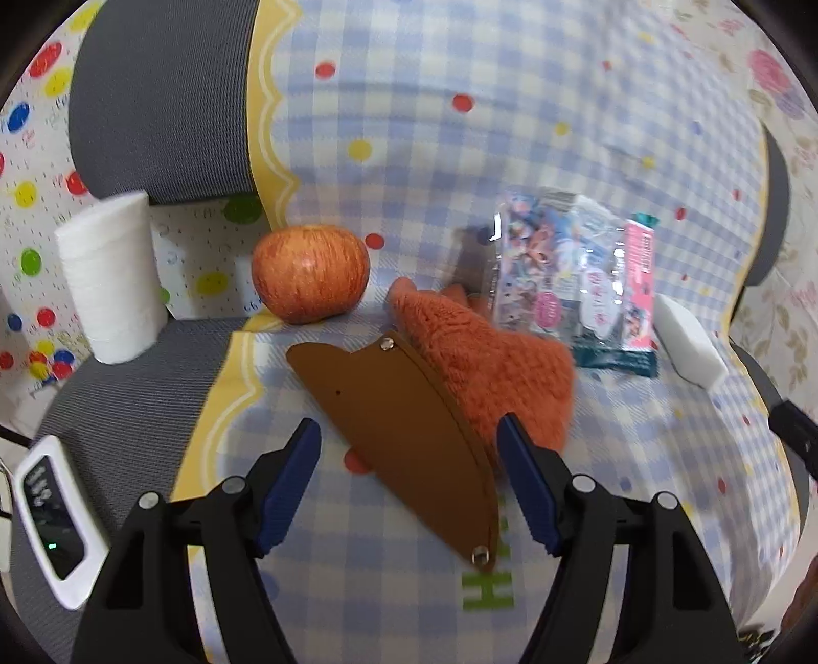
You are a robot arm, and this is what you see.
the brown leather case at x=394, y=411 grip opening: 0.05 m
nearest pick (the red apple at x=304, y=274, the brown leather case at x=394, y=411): the brown leather case
